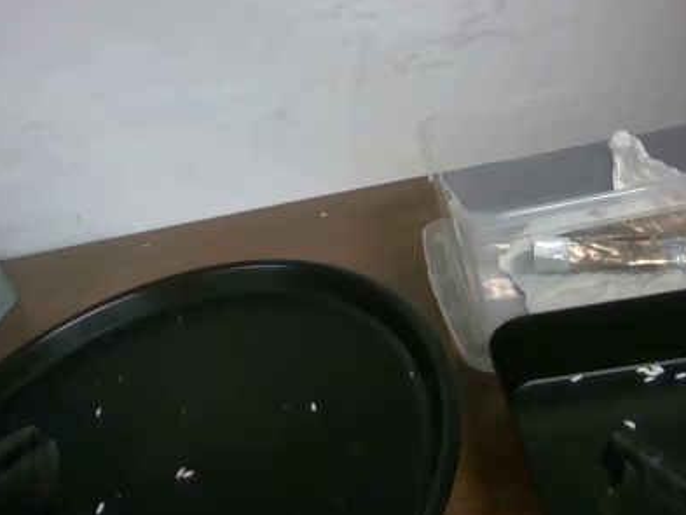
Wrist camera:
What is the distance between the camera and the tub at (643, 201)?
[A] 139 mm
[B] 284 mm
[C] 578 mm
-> [B]
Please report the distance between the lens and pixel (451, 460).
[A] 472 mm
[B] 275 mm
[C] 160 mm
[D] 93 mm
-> [B]
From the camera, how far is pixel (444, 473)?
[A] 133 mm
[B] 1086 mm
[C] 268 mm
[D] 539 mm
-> [C]
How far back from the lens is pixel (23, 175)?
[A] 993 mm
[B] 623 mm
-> [B]
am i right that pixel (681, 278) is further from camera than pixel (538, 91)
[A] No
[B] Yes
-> [A]
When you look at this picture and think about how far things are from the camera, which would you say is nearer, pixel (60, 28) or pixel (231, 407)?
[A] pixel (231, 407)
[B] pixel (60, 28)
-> [A]
